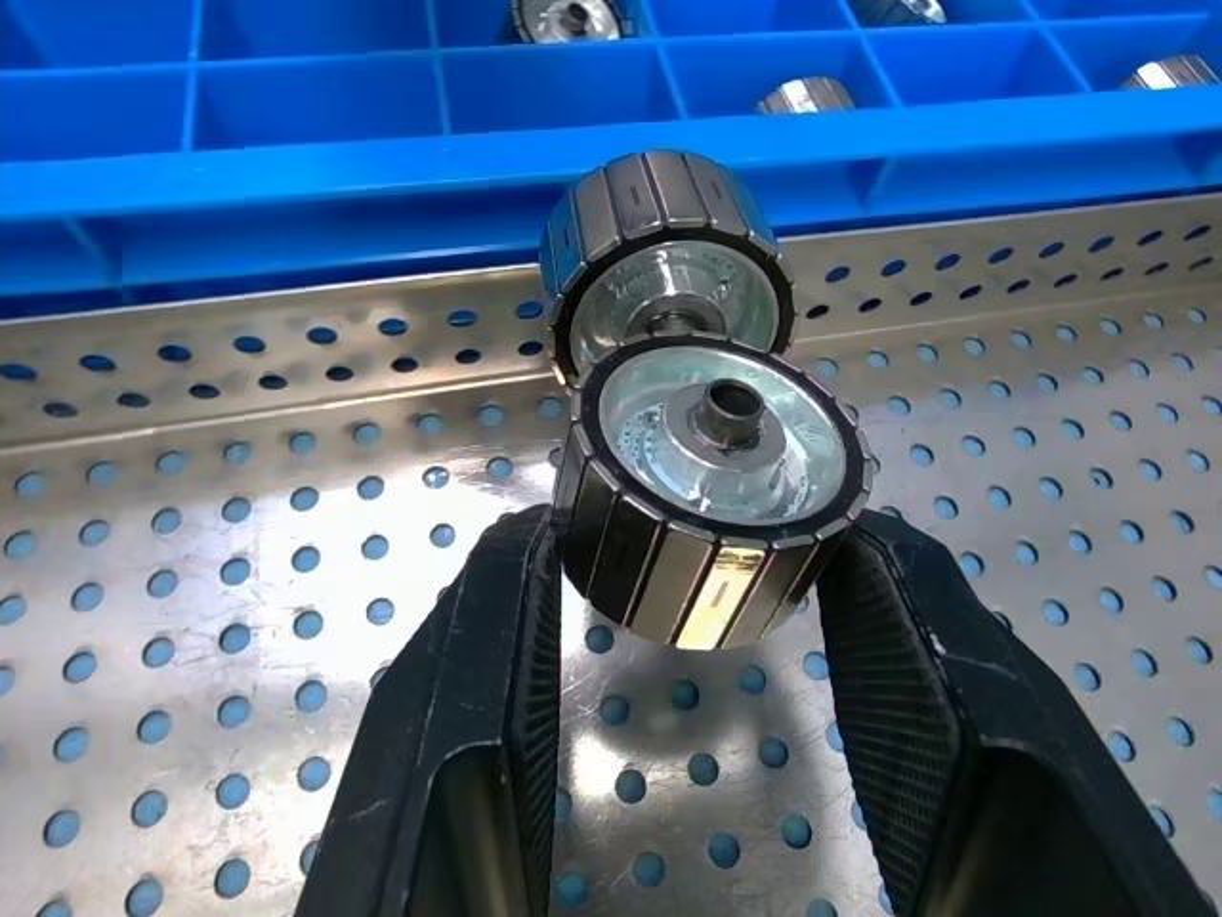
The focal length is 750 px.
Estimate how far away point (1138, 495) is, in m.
0.185
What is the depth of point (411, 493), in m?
0.168
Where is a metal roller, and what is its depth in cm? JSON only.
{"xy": [715, 478], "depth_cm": 8.4}
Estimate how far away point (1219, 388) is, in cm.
20.2
